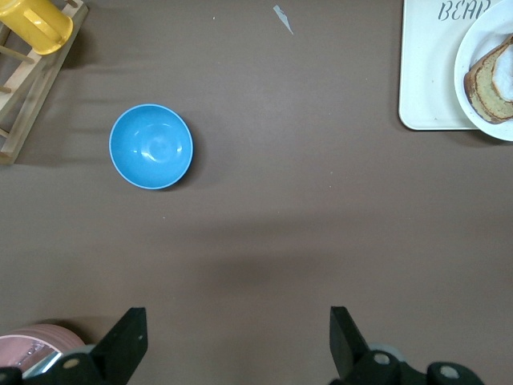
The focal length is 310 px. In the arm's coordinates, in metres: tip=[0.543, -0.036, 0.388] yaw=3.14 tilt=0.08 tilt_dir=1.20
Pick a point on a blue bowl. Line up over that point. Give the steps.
Blue bowl: pixel (150, 142)
Spot straight below the gripper: (259, 195)
Gap right in the image ~ -0.185 m
Gap up in the image ~ 0.098 m
Image right, in the arm's axes = (cos(yaw), sin(yaw)) = (cos(3.14), sin(3.14)) = (-1.000, 0.002)
Image up, in the arm's axes = (-sin(yaw), cos(yaw)) = (-0.002, -1.000)
Move = gap right * image right + gap up * image up = -0.185 * (-1.000, 0.002) + 0.098 * (-0.002, -1.000) = (0.185, -0.098) m
Goal = tip + move = (0.543, -0.036) + (0.185, -0.098) = (0.728, -0.134) m
Length of the move = sqrt(0.185**2 + (-0.098)**2) = 0.209 m
Lined up before the move (within 0.02 m)? 0.209 >= 0.02, so no
